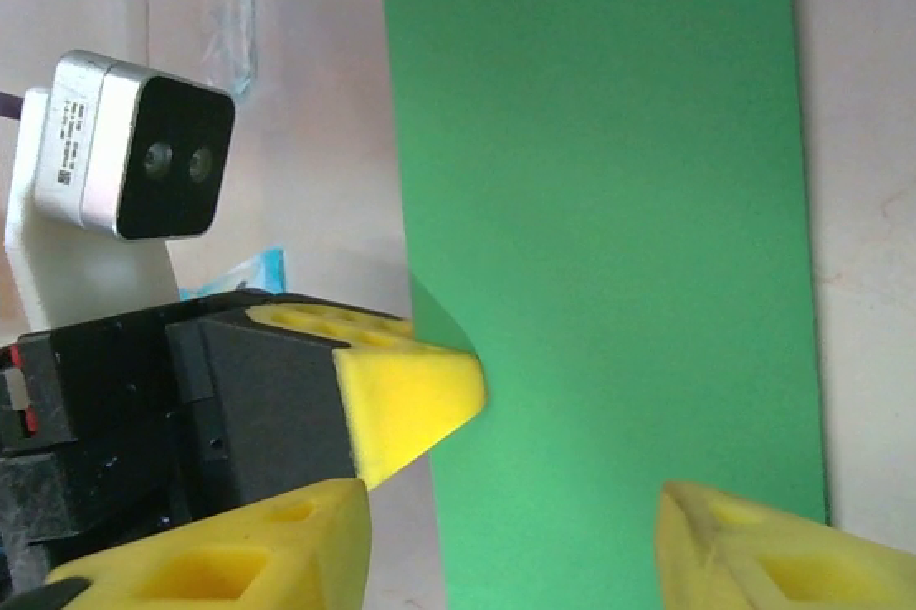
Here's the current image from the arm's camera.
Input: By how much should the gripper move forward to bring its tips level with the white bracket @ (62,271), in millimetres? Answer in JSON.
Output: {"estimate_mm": 80}
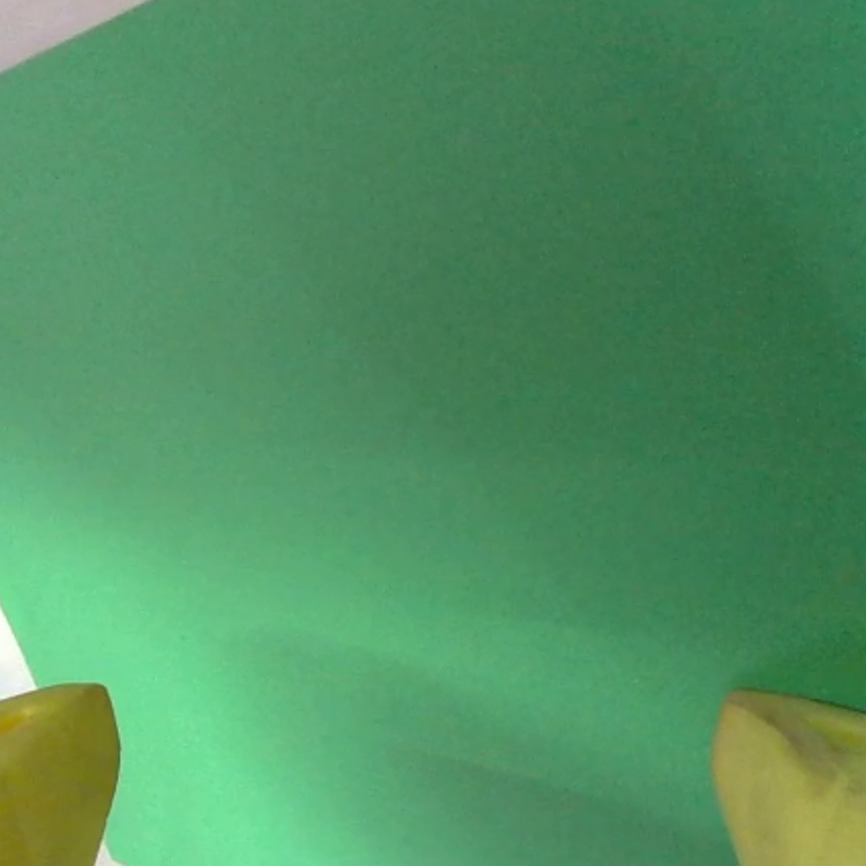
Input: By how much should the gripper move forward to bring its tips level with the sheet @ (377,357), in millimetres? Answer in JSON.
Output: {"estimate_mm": 25}
